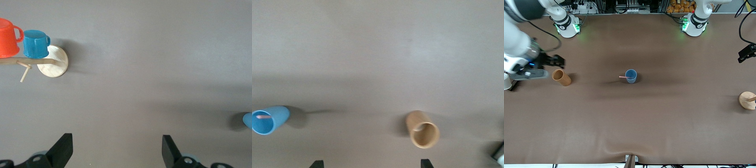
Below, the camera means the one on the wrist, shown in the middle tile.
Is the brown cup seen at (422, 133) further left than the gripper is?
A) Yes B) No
B
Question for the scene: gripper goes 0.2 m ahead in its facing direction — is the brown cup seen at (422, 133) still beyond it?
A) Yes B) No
A
